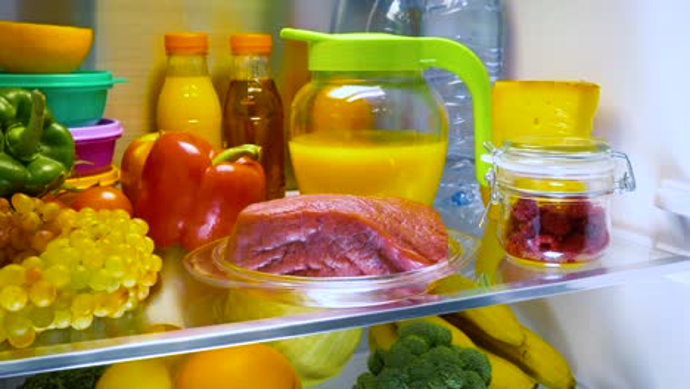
the green pitcher lid at pixel (363, 50) range from camera (mm)	1151
the clear pitcher at pixel (379, 114) camera range (mm)	1179
camera range to the juice bottle at pixel (255, 108) (mm)	1312
range to the plastic food container at pixel (329, 286) (mm)	1006
depth of the green lid at pixel (406, 61) (mm)	1171
